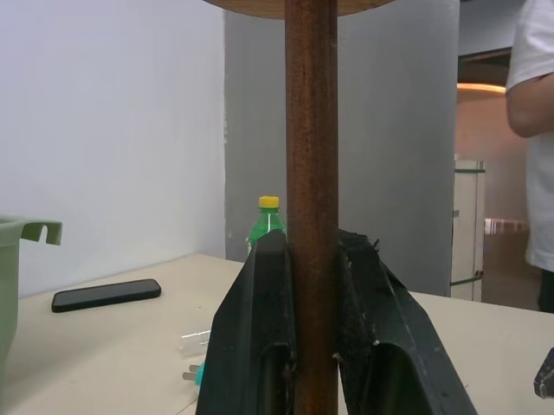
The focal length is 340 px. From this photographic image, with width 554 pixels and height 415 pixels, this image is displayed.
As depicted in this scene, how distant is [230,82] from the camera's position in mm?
843

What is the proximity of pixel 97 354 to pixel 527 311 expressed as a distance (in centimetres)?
54.7

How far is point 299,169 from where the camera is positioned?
7.5 cm

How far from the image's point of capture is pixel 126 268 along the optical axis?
2.118ft

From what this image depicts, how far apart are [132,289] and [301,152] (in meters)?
0.516

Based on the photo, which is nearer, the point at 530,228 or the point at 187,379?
the point at 187,379

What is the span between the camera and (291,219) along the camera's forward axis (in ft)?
0.256

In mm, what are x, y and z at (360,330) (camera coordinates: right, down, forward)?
(15, 22, 60)

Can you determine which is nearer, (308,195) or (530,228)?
(308,195)

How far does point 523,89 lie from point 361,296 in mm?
763

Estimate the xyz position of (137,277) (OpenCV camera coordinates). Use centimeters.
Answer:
(-24.8, 12.3, 61.3)

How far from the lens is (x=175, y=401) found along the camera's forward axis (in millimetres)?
269

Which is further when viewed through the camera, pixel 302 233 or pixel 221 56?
pixel 221 56

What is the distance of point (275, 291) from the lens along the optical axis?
0.211 ft

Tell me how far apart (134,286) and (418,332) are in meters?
0.542

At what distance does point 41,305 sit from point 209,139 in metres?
0.486

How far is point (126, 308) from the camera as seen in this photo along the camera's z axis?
47.4 centimetres

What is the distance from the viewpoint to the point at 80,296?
49.3 centimetres

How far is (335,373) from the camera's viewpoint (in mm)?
77

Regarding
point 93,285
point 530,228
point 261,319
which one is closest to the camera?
point 261,319

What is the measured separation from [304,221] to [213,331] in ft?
0.097

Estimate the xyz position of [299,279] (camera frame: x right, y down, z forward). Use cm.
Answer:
(0.5, 1.6, 7.7)

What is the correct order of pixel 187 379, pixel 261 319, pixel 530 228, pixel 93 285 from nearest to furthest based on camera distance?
pixel 261 319 < pixel 187 379 < pixel 93 285 < pixel 530 228
